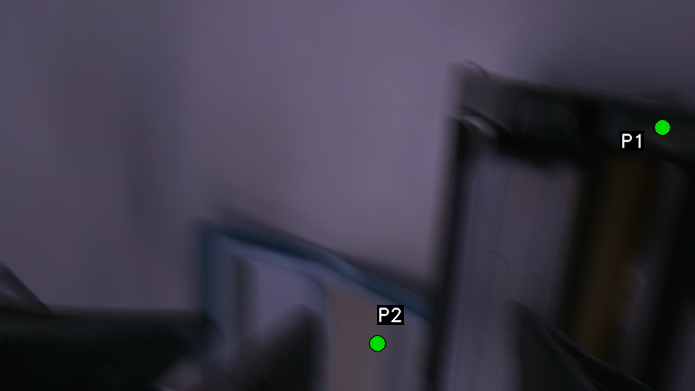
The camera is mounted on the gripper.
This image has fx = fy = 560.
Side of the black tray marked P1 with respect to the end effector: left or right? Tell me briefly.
From what I can see, right.
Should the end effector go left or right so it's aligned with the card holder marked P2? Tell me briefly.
Left, no doubt.
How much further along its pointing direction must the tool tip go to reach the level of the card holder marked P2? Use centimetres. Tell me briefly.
Approx. 3.9 centimeters.
